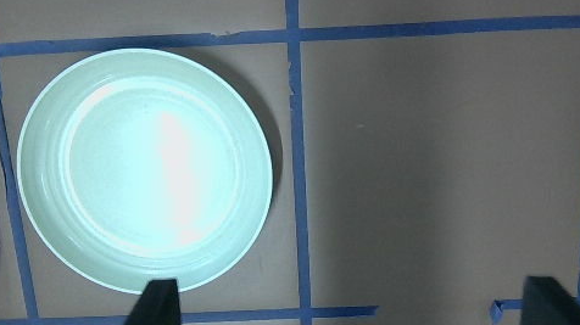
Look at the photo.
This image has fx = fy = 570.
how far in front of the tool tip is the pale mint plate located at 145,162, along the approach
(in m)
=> 0.29
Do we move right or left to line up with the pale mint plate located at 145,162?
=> left
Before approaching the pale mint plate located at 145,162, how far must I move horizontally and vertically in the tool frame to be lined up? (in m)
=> 0.15 left, then 0.03 down
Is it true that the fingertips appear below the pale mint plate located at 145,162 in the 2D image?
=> yes
